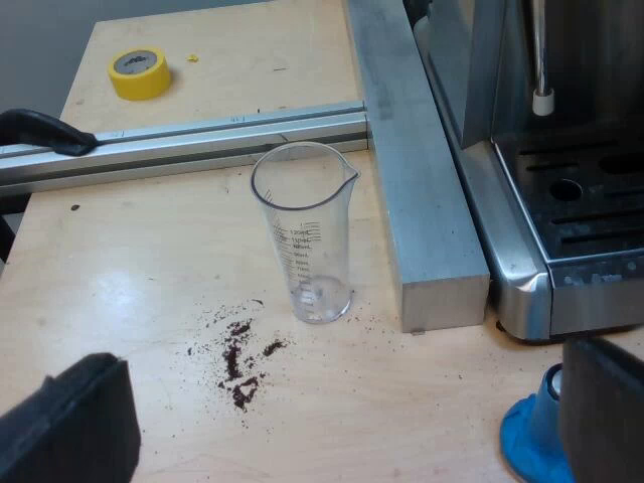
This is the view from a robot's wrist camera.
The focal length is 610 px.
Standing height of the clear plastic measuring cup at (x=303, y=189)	0.11 m
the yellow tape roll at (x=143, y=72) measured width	0.05 m
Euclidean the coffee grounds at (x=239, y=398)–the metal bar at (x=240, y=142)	0.22 m
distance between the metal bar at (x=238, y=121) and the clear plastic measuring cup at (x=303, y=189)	0.17 m
